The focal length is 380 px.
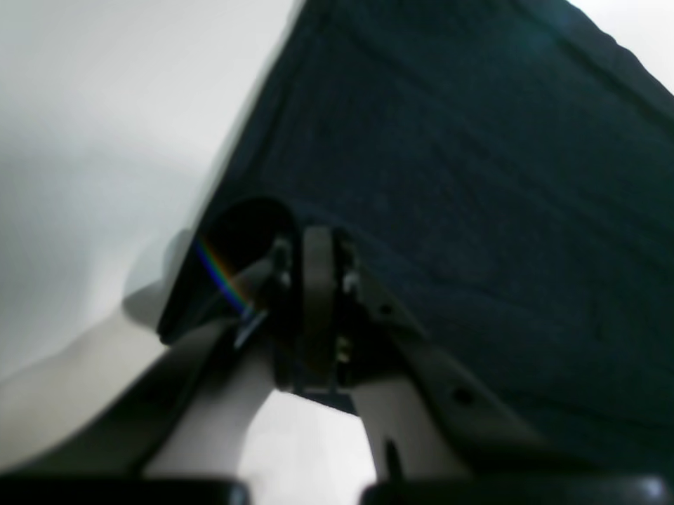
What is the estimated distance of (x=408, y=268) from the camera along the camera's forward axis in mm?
204

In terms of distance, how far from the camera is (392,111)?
21.5 centimetres

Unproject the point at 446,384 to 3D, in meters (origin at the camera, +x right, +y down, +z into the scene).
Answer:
(0.018, 0.022, 0.065)

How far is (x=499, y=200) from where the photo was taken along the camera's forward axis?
0.24 metres

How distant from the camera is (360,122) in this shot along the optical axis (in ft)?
0.68

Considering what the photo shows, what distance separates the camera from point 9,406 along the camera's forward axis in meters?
0.13

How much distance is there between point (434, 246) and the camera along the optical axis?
8.39 inches

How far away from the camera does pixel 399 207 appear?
0.678 feet

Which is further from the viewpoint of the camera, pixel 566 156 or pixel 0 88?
pixel 566 156

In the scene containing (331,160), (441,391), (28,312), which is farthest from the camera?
(331,160)

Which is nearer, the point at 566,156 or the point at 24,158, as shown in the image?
the point at 24,158

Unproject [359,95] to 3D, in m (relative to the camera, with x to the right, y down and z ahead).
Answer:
(0.011, -0.085, 0.209)

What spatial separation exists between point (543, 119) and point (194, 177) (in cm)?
22.9

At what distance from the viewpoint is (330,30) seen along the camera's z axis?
0.21 metres

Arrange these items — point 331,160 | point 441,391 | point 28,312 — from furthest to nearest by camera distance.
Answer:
point 331,160 > point 28,312 > point 441,391

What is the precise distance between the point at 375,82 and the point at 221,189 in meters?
0.11

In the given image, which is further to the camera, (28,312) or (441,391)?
(28,312)

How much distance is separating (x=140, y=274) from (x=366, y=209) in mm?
111

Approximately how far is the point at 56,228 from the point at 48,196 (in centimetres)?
1.4

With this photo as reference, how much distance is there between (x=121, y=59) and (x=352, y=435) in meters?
0.20

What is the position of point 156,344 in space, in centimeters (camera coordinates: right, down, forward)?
(-7.2, 3.7, 14.6)

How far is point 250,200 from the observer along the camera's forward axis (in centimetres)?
17.2

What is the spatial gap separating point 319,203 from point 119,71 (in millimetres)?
107
